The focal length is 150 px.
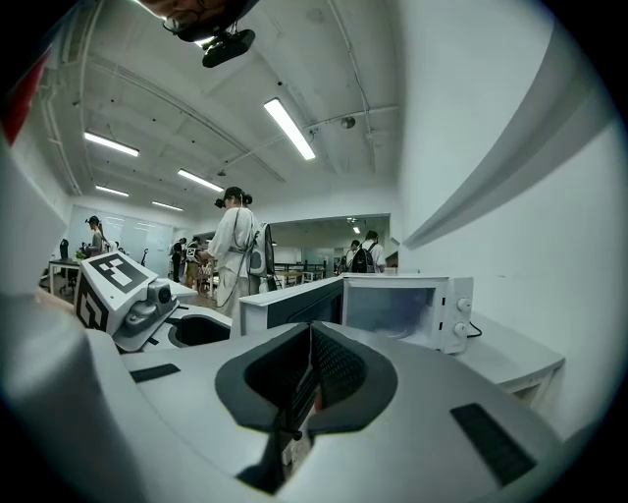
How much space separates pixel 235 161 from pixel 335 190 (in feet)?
7.265

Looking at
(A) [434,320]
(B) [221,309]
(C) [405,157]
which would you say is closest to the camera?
(A) [434,320]

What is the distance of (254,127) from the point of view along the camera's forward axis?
2134 millimetres

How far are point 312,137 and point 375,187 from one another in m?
1.651

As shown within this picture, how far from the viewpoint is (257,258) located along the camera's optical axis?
947 millimetres

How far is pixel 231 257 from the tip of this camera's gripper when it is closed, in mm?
984

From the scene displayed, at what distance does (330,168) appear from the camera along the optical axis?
3261 millimetres

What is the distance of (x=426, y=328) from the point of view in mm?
393

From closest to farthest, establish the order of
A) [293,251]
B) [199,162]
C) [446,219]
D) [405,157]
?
1. [446,219]
2. [405,157]
3. [199,162]
4. [293,251]

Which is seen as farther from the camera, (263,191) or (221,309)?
(263,191)

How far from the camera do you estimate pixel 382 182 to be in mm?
2863

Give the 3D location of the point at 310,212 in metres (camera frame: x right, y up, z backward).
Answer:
(-0.059, 0.874, -3.496)

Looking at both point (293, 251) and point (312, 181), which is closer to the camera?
point (312, 181)

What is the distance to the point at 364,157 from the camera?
2.638m

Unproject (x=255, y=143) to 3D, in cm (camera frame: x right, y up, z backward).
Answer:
(-117.4, 215.6, -256.5)

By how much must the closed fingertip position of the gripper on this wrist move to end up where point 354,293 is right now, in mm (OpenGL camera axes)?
(142, -90, -355)

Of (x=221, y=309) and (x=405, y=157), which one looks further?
(x=405, y=157)

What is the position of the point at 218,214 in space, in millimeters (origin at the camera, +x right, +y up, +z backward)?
(-3357, 1226, -4694)

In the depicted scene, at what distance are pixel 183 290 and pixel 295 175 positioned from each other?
3574 mm

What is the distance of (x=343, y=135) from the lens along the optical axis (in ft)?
6.927

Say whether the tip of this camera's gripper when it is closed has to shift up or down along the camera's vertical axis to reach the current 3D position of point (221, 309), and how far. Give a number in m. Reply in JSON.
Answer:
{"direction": "down", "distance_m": 0.357}

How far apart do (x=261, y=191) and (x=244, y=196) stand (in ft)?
11.590

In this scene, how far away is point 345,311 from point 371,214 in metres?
2.887

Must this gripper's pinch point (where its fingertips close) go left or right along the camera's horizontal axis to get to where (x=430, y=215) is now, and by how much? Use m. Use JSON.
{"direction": "right", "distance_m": 1.048}

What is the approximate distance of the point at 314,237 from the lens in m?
5.271

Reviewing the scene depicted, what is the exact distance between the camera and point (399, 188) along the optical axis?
2.399 m

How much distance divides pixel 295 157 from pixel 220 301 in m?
3.152
